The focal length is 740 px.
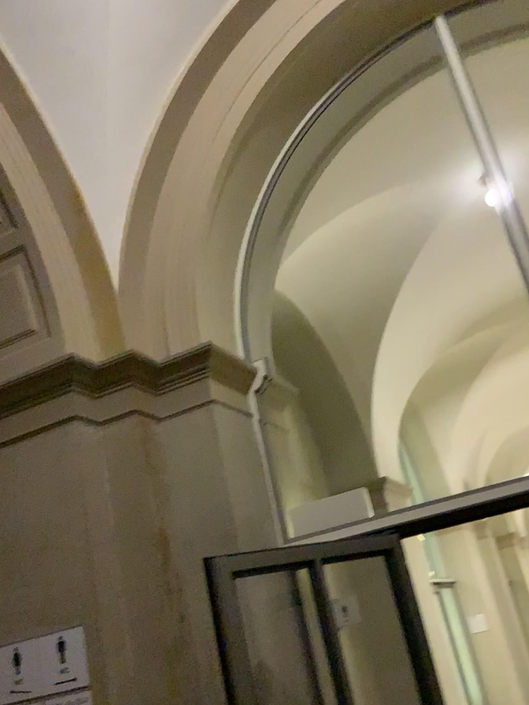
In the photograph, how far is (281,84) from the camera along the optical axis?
3.43 meters

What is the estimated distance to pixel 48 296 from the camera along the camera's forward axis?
3129 millimetres

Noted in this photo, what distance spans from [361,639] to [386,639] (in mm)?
120

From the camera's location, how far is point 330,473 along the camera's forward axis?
3.61 meters

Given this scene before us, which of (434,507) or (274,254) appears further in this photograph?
(274,254)

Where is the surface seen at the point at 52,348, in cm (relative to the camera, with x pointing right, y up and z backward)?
(-89, 2, -312)

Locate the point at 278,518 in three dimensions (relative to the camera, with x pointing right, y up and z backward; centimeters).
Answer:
(6, -71, -312)

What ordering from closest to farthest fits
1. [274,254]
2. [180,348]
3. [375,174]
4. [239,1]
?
[180,348]
[239,1]
[274,254]
[375,174]

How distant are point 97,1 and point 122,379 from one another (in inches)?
59.6

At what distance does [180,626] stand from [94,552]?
16.6 inches

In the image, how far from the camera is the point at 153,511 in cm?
290

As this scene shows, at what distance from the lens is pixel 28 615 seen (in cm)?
277

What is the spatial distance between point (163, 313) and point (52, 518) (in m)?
0.96

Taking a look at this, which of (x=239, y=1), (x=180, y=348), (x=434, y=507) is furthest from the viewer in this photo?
(x=239, y=1)

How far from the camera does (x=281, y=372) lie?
390 centimetres

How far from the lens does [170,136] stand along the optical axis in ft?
11.1

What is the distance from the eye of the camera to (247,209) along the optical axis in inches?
142

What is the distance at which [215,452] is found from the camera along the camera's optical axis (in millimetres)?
3044

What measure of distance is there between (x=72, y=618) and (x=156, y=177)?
1.89 meters

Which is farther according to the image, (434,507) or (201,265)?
(201,265)

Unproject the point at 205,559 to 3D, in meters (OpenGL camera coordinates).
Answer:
(-0.22, -0.77, -2.73)

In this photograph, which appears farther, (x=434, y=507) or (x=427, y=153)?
(x=427, y=153)

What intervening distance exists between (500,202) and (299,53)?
1.13m
